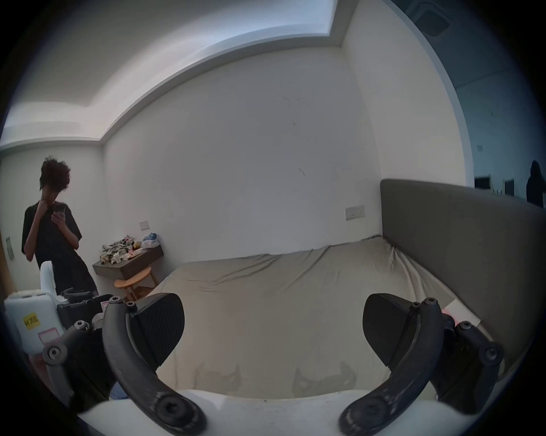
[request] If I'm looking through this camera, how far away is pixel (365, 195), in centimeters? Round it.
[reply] 121 centimeters
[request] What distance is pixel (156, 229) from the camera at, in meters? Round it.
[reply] 1.51 meters
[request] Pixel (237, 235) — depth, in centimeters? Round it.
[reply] 142 centimeters
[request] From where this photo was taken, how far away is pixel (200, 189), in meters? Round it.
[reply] 1.35 meters
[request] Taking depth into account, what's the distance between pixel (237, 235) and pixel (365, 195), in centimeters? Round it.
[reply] 117 centimeters
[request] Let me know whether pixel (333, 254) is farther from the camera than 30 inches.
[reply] yep
